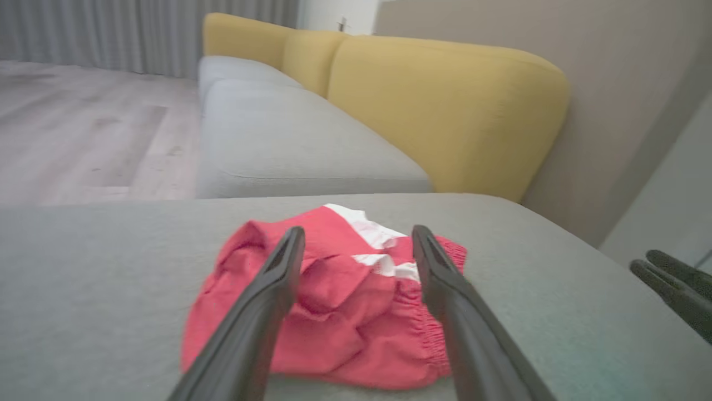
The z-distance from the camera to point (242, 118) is 739 mm.
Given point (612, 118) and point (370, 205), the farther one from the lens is point (612, 118).
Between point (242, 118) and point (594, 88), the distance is 955 mm.
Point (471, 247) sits 360 mm from the camera.
